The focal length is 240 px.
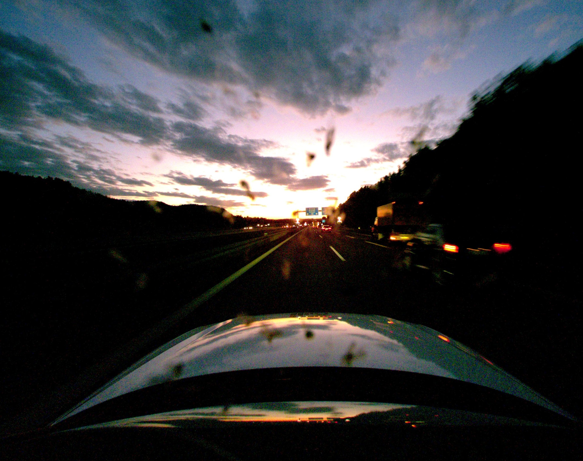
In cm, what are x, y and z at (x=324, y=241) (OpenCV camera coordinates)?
(299, 96, 2164)

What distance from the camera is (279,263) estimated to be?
9.39 meters

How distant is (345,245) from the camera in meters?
16.6

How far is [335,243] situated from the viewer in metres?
18.6

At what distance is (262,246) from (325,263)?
905 cm

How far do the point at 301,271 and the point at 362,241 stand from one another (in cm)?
1402

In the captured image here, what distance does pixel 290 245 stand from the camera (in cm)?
1719

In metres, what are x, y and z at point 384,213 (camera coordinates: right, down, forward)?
(6.98, -1.28, 17.45)

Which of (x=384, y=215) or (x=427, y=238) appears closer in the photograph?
(x=427, y=238)

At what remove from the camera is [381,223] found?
1835 cm

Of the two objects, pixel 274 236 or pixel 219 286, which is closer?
pixel 219 286

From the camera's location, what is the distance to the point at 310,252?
1303 centimetres

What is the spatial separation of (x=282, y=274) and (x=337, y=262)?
2.93 m

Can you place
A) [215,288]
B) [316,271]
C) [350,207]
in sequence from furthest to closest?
[350,207] > [316,271] > [215,288]

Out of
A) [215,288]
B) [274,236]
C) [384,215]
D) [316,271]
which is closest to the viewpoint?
[215,288]

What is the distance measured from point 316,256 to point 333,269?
121 inches

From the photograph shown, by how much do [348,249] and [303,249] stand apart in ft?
8.76

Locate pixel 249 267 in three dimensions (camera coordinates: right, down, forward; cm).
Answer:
(-151, 131, 871)

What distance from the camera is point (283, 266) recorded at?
886cm

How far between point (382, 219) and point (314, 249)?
22.8ft

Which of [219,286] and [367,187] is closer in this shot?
[219,286]

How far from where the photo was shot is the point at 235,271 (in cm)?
782

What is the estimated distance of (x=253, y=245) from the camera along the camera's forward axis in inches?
625
